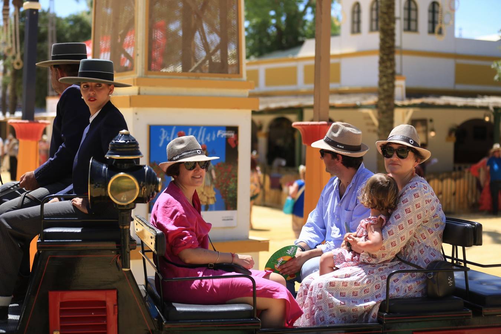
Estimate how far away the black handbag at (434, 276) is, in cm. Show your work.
Edges: (396, 257), (452, 263)
Physical size: about 35.0 cm
Apparent size = sqrt((452 - 396)^2 + (263 - 257)^2) = 56 px
Focal length: about 590 px
Distance from the camera = focal length * physical size / apparent size = 590 * 35.0 / 56 = 368.8 cm
